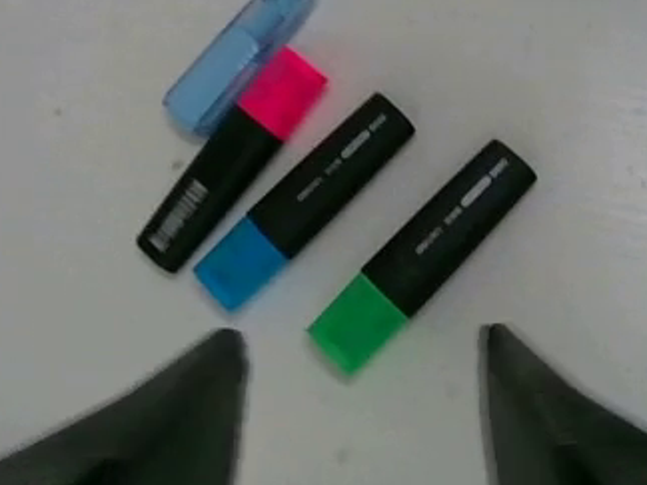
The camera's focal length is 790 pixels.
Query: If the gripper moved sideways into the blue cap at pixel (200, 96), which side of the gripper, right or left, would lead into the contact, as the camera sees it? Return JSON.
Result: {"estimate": "left"}
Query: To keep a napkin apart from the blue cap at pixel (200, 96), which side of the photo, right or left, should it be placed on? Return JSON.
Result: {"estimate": "right"}
